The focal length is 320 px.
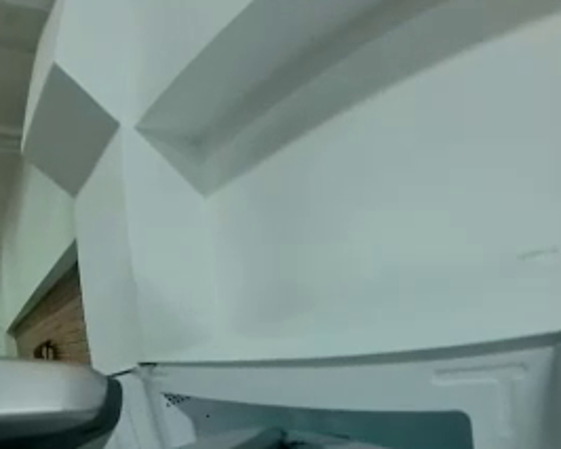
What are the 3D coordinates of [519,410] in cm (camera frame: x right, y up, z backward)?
(10.1, -7.4, -9.9)

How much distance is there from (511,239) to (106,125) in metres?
0.763

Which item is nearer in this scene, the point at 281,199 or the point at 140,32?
the point at 281,199

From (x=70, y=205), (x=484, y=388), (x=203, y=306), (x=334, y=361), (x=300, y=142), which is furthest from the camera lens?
(x=70, y=205)

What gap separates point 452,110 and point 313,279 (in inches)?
12.83

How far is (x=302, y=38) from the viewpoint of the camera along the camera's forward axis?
52.6 centimetres

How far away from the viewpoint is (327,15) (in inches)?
19.05

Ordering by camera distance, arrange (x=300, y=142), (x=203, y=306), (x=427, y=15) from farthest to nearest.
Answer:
1. (x=203, y=306)
2. (x=300, y=142)
3. (x=427, y=15)

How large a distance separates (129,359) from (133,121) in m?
0.494

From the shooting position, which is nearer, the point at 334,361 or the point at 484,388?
the point at 484,388

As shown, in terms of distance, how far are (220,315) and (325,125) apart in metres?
0.431

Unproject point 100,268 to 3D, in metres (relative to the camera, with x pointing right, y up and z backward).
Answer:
(-0.419, -0.094, -0.678)

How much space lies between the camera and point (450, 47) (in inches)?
15.66

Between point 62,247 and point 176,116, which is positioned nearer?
point 176,116

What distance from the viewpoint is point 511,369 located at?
0.342 feet

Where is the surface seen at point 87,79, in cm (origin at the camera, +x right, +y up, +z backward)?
(-40.5, 32.0, -60.5)

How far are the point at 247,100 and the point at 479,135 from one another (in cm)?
44.8

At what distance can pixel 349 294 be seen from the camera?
0.471 m

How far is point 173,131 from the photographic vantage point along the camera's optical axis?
2.312 feet

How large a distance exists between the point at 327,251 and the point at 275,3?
0.391m

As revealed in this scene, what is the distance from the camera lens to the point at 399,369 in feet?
0.444

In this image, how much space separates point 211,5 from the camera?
49.7 cm

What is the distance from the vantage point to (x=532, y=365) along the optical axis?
0.099m
